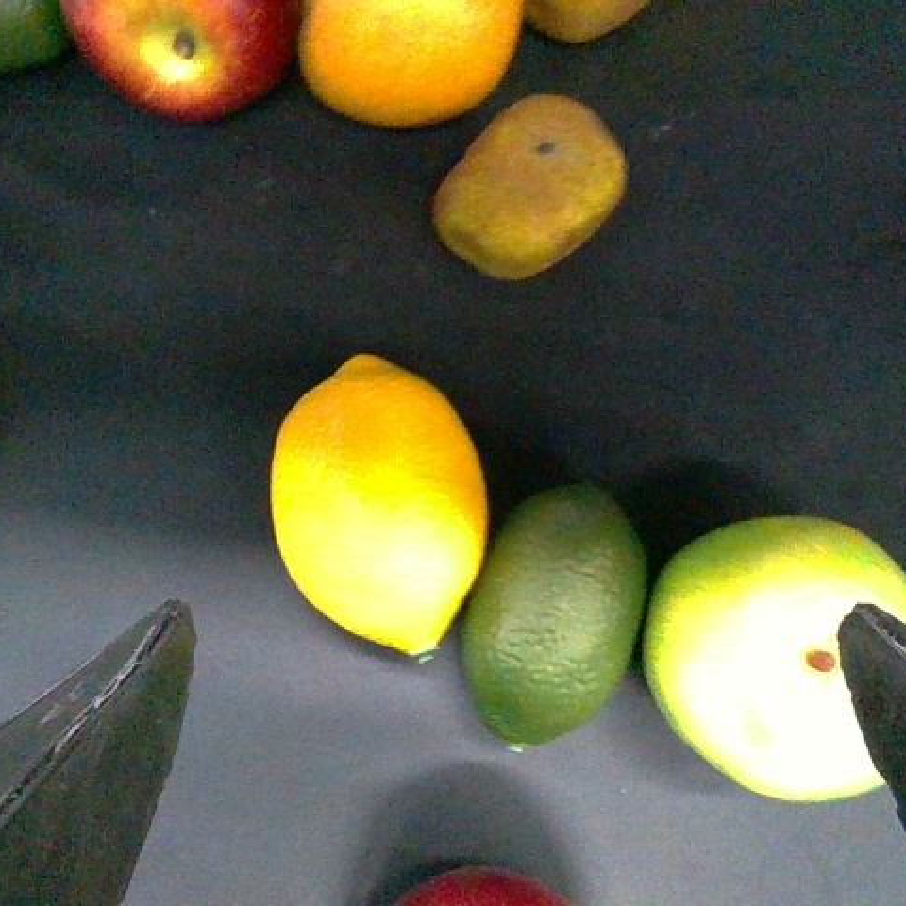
On the screen, to get to the yellow fruit at pixel x=380, y=491, which vertical direction does the orange at pixel x=397, y=65 need to take?
=> down
With an aperture of 3.5 cm, is the gripper too narrow for the yellow fruit at pixel x=380, y=491? True or false?
=> True
